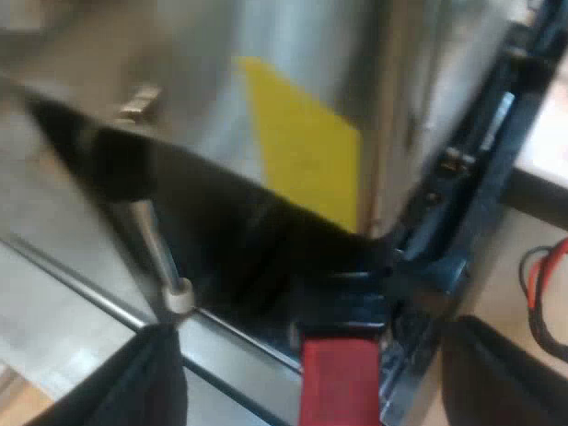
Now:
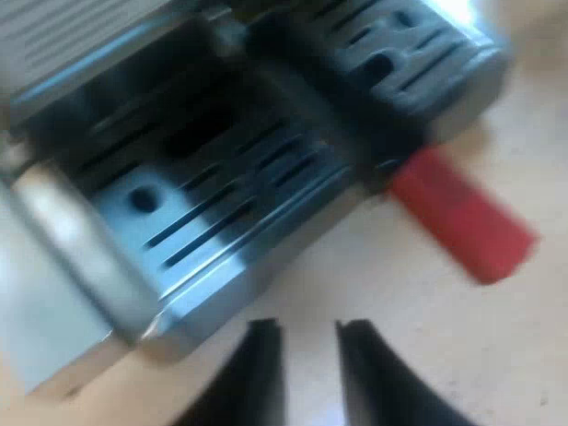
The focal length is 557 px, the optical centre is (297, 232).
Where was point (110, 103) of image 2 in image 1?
[239, 227]
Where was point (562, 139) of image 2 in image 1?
out of view
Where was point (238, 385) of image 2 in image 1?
on the gripper
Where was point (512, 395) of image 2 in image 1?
out of view
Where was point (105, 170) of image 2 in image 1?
[256, 294]
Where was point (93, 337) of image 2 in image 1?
out of view
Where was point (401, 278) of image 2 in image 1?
[565, 314]
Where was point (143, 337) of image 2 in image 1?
out of view
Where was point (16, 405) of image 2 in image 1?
out of view
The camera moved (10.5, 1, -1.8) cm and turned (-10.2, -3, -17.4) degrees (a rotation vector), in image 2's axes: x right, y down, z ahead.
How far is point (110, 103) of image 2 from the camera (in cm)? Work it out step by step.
Match in image 1: (239, 227)
Lens distortion: small
Without the rotation = (239, 227) rotated by (10.2, 3, 17.4) degrees = (286, 115)
Parallax in x = 286 - 110 = 176 px
Pixels from centre = 286 - 297 = -11 px
Depth = (focal length * move right - pixels from centre * move ahead) / parallax = (557 * 10.5 - (-11) * (-1.8)) / 176 = (5848.5 - 19.8) / 176 = 5828.7 / 176 = 33.1 cm
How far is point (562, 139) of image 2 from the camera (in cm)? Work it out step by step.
Match in image 1: out of view, so can't triangulate
Estimated depth ~ 43.1 cm
